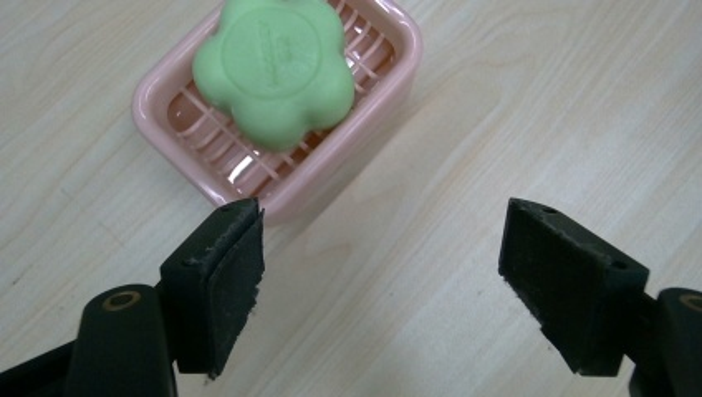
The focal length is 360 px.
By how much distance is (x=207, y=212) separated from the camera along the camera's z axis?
182 millimetres

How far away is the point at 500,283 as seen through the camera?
0.602 ft

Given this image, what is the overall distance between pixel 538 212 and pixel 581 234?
0.012 metres

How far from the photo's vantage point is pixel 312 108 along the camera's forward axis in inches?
5.51

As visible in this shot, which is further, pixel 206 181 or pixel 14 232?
pixel 14 232

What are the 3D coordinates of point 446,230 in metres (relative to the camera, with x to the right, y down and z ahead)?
(0.049, 0.016, 0.185)

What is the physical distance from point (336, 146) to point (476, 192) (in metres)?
0.081

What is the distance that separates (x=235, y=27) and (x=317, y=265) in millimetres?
112

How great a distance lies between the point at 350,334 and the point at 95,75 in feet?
0.620

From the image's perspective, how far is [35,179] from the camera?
181 mm

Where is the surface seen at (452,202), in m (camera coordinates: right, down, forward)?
(0.053, 0.002, 0.187)

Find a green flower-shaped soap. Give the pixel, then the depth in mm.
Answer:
(275, 70), 137 mm

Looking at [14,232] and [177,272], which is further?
[14,232]

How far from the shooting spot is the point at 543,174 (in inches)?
7.49

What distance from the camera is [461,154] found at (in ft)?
0.622

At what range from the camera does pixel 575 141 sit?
7.59 inches

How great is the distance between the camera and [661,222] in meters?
0.190

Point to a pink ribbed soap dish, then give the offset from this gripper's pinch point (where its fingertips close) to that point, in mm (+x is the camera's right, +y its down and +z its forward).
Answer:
(174, 91), offset (-91, -57, 51)

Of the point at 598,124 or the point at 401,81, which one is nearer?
the point at 401,81
